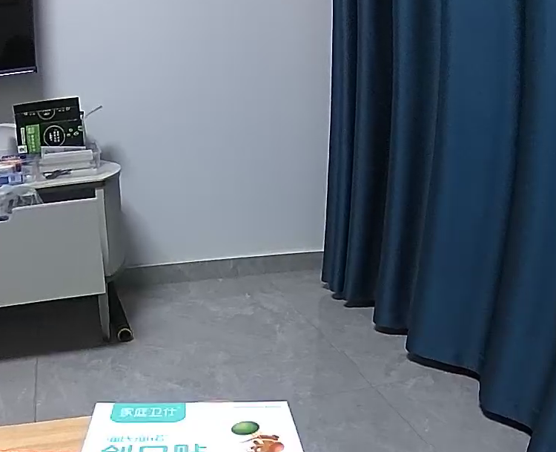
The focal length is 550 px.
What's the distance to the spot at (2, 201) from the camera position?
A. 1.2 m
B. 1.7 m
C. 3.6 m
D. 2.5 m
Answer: A
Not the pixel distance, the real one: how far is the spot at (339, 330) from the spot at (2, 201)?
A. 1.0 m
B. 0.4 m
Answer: A
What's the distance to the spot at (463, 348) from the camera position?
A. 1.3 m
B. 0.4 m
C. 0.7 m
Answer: A
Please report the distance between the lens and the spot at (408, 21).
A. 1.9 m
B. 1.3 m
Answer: B
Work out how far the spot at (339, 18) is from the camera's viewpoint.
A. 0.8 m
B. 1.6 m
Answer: B
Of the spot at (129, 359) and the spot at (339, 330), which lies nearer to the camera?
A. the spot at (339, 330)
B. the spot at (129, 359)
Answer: B
